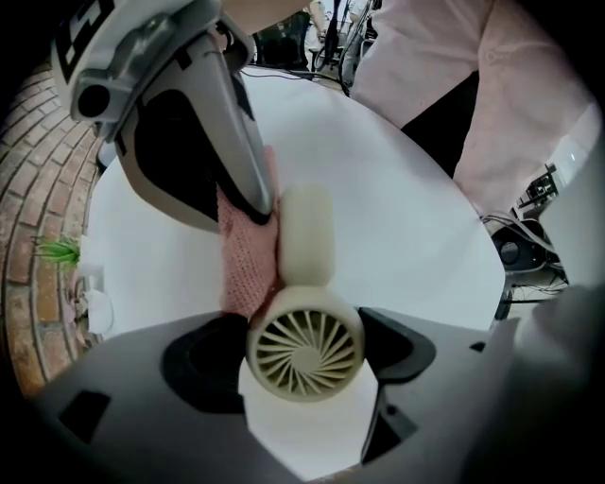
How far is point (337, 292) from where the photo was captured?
111mm

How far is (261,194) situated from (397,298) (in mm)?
137

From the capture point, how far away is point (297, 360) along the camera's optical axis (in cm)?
6.8

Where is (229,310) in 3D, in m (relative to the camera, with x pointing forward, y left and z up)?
(0.077, 0.046, -0.043)

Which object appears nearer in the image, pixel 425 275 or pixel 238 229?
pixel 238 229

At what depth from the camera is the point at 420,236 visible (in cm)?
12.3

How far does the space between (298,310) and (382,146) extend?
20.7 cm

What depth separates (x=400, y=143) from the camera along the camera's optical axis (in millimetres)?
153

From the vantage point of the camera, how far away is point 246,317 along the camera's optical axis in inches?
3.15

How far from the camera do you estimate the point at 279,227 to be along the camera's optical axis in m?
0.097

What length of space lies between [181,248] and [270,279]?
0.348 feet

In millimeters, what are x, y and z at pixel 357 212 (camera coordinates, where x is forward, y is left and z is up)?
(127, -52, 27)

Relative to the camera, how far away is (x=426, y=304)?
108 millimetres

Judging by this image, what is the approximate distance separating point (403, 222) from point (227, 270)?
15.5 cm

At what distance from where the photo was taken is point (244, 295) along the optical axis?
68mm

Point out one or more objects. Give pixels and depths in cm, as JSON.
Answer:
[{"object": "pink cloth", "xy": [244, 269], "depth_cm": 6.7}, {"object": "small cream fan", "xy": [308, 240], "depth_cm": 9.4}]

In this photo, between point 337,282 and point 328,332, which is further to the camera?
point 337,282

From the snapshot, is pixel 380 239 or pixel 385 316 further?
pixel 380 239
